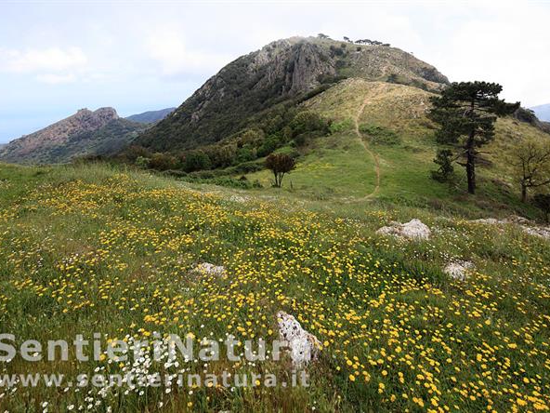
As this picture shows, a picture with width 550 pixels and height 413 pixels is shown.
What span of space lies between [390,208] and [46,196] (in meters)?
18.9

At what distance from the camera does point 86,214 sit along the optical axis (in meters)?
10.1

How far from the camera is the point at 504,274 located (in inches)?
287

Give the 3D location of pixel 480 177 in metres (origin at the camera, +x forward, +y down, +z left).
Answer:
(38.66, -4.18, -29.30)

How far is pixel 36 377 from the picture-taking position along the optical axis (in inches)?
139

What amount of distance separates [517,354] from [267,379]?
4421 millimetres

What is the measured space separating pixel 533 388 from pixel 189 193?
13.9 metres

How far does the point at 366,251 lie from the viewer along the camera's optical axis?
8.21 meters

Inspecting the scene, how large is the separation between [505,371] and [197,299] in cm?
532

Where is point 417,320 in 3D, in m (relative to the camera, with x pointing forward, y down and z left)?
(5.30, 2.23, -2.79)

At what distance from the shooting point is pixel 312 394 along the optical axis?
11.2ft

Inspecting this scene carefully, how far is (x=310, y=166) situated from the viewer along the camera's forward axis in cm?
4528

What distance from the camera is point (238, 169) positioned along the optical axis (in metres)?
53.5

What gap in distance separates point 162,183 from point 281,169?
73.8 feet

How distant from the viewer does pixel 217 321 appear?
190 inches

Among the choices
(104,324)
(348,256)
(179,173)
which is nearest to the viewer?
(104,324)

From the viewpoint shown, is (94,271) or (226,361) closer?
(226,361)

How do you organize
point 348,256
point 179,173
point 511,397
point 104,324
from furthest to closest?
point 179,173
point 348,256
point 104,324
point 511,397

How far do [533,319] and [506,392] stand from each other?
9.08 feet

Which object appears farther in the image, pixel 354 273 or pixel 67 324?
pixel 354 273

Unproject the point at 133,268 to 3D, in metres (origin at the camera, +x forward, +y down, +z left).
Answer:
(6.50, 1.50, 3.44)

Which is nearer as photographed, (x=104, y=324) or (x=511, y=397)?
(x=511, y=397)

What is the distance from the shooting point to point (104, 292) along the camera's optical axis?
5.54m
